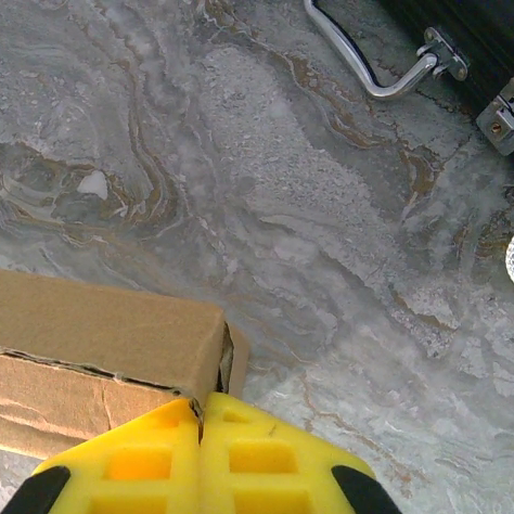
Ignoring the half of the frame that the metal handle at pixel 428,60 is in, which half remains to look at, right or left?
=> left
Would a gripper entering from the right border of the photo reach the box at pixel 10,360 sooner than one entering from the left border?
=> no
